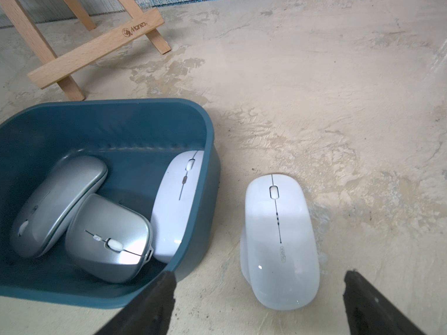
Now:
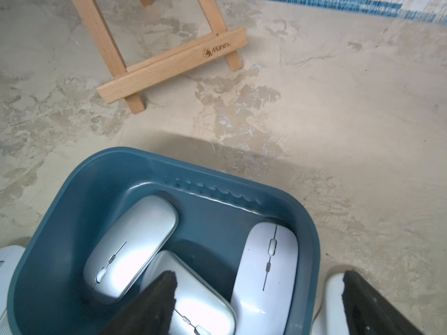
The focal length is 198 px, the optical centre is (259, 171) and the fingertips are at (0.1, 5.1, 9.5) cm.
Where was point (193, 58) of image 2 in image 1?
[115, 39]
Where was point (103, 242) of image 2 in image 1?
[29, 200]
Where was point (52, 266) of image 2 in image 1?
out of view
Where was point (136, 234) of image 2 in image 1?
[60, 184]
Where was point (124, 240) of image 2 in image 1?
[47, 191]
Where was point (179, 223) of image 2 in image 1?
[108, 174]
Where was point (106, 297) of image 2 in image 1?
[28, 249]
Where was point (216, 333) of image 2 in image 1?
[127, 242]
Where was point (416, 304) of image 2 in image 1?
[344, 190]
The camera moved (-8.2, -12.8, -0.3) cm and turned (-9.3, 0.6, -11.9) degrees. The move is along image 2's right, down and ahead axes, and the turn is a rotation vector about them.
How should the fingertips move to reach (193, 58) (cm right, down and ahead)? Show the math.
Match in image 1: (115, 39)
Lens distortion: small
Without the rotation = (115, 39) rotated by (9.3, -0.6, 11.9) degrees = (128, -48)
Disparity in y = -48 - 58 = -106 px
Pixels from centre = -48 - 171 = -219 px
Depth = (focal length · move down - pixels from centre · move ahead) / disparity = (198 · (-12.8) - (-219) · (-0.3)) / (-106) = (-2534.4 - 65.7) / (-106) = -2600.1 / (-106) = 24.5 cm
Right of the camera ≈ -8.2 cm
Down from the camera ≈ -13.1 cm
Offset = (right, down, depth) - fingertips = (-8.2, -13.1, 24.5) - (0.1, 5.1, 9.5) = (-8.3, -18.2, 15.0) cm
Between the fingers? no
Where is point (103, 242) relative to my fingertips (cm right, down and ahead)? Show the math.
Match in image 1: (29, 200)
Lens distortion: small
Without the rotation = (29, 200) rotated by (9.3, -0.6, 11.9) degrees = (24, 119)
Disparity in y = 119 - 242 = -123 px
Pixels from centre = 119 - 171 = -52 px
Depth = (focal length · move down - pixels from centre · move ahead) / disparity = (198 · (-12.8) - (-52) · (-0.3)) / (-123) = (-2534.4 - 15.6) / (-123) = -2550 / (-123) = 20.7 cm
Right of the camera ≈ -16.4 cm
Down from the camera ≈ 7.0 cm
Offset = (right, down, depth) - fingertips = (-16.4, 7.0, 20.7) - (0.1, 5.1, 9.5) = (-16.5, 1.9, 11.2) cm
Between the fingers? no
